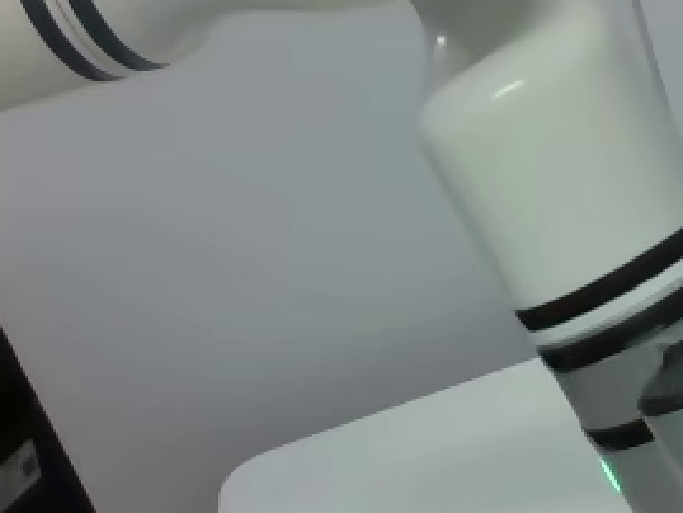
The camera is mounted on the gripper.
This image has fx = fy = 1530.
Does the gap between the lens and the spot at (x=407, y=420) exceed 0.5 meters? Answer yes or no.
Yes

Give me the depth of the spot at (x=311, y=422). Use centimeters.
94.5 centimeters

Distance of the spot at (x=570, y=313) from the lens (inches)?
14.7 inches

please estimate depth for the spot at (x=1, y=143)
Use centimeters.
88.8 centimeters

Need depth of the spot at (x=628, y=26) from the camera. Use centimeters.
85.0 centimeters

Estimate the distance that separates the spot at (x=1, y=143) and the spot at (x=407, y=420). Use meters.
0.277 meters

